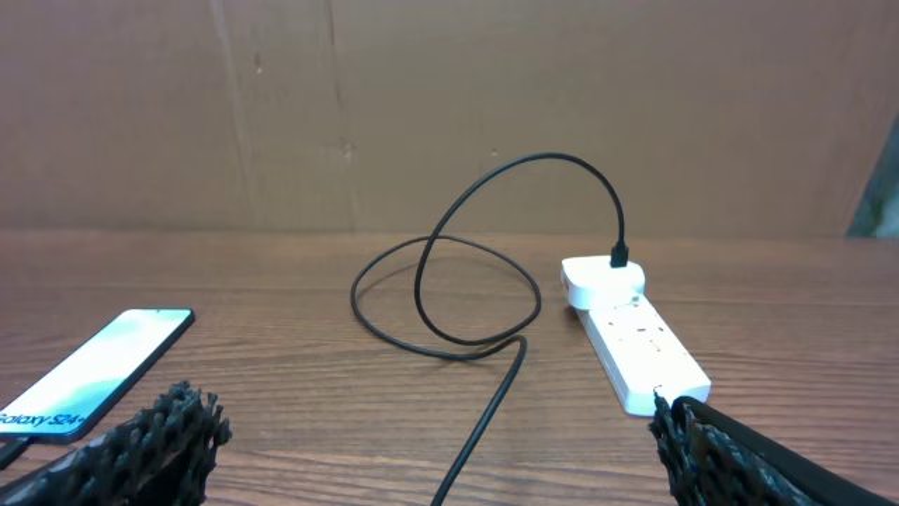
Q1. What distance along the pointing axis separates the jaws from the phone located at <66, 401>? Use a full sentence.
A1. The remaining forward travel before the fingers are even with the phone located at <66, 401> is 7.5 in.

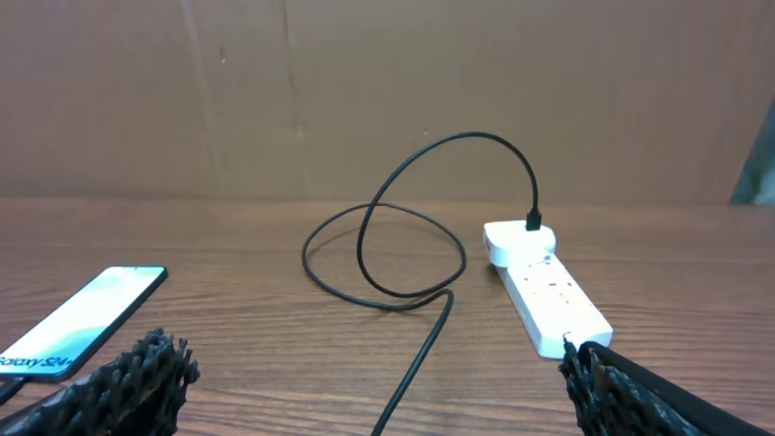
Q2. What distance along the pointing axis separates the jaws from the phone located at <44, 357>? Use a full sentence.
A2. The remaining forward travel before the fingers are even with the phone located at <44, 357> is 7.0 in.

